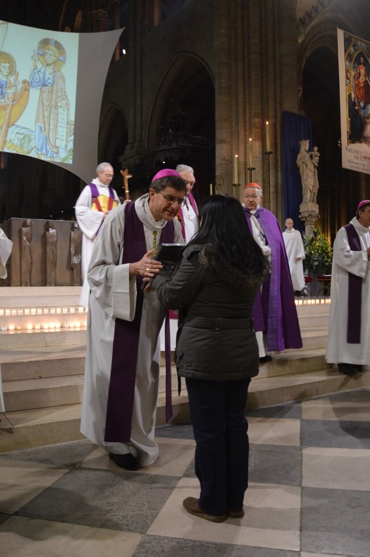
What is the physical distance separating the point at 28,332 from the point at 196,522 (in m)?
3.51

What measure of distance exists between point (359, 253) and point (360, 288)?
0.36 m

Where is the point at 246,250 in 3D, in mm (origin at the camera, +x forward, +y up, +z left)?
(2284, 123, -272)

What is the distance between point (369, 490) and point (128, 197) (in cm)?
382

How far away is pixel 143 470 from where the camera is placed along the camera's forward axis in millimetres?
3011

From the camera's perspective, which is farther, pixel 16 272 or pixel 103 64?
pixel 103 64

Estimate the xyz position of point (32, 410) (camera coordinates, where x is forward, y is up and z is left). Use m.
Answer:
(3.77, -0.97, 1.11)

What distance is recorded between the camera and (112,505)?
250 centimetres

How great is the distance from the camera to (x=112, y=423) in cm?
299

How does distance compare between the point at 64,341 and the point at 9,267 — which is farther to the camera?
the point at 9,267

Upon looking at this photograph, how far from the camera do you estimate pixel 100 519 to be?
235 centimetres

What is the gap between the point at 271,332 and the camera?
4.98 metres

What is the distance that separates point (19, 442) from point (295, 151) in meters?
12.4

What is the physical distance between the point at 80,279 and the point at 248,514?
6.11 metres

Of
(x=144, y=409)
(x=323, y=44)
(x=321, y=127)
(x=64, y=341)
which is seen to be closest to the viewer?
(x=144, y=409)

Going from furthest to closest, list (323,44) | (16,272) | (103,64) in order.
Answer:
(323,44), (103,64), (16,272)

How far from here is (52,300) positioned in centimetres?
689

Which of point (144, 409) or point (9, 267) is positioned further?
point (9, 267)

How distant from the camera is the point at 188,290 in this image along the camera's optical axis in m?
2.31

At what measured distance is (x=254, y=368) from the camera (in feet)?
7.78

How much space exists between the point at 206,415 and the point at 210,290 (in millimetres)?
565

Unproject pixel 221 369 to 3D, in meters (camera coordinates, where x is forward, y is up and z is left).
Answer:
(2.28, -0.40, -0.16)

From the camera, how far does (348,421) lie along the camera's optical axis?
4.03 metres
